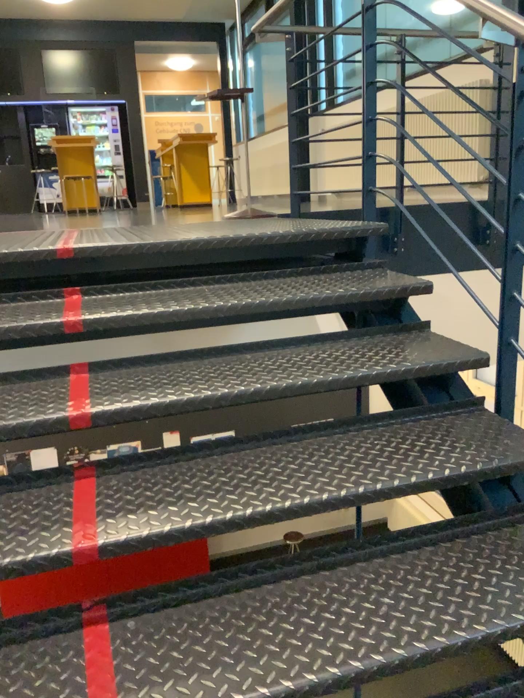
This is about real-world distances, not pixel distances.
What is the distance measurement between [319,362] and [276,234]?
2.15 ft

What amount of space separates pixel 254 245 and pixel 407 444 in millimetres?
909

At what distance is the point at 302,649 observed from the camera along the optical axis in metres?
1.08

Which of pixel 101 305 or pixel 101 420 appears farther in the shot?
pixel 101 305

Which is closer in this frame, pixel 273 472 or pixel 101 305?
pixel 273 472

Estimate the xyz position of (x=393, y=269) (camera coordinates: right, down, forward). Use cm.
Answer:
(55, -30, 244)

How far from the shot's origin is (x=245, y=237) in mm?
2066

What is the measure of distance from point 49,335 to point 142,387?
40 cm

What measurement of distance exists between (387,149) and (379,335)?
1826mm

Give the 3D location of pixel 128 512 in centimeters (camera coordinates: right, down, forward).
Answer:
(-28, 37, 125)

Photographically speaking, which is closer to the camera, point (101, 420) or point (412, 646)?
point (412, 646)

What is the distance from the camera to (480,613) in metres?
1.14

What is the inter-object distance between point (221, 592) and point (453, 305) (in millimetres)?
2943

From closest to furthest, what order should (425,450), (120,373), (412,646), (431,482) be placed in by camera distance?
1. (412,646)
2. (431,482)
3. (425,450)
4. (120,373)

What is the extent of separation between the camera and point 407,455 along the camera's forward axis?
1442 millimetres

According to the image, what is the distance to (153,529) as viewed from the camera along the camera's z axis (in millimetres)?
1198

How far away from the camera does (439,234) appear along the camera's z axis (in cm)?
345

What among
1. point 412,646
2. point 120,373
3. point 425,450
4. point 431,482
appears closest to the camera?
point 412,646

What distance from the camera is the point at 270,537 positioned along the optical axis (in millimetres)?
1308

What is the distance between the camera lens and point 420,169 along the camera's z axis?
331cm

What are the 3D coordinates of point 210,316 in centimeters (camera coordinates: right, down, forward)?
(-15, -8, 178)

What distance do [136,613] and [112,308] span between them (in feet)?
2.77

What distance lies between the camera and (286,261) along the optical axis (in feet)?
7.09
